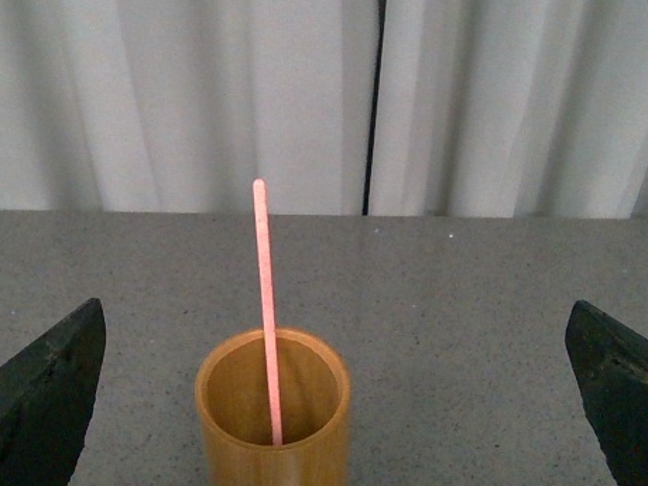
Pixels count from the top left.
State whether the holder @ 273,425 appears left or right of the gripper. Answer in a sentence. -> Aligning the TCP with the holder @ 273,425 requires a shift to the left.
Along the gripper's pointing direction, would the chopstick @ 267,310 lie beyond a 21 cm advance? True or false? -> false
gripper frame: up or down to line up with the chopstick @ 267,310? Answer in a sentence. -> To aim directly at the chopstick @ 267,310, the end effector must shift, in its own frame, down.
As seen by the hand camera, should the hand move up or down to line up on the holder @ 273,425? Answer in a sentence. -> In my own camera frame, to point at the holder @ 273,425 I have to go down.
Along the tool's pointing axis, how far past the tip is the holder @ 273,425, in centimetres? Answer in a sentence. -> In the pointing direction, the distance still to close between the jaws and the holder @ 273,425 is 13 cm.
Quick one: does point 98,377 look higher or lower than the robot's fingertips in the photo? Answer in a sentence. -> In the photo, point 98,377 appears lower than the robot's fingertips.
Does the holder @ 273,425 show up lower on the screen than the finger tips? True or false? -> True.
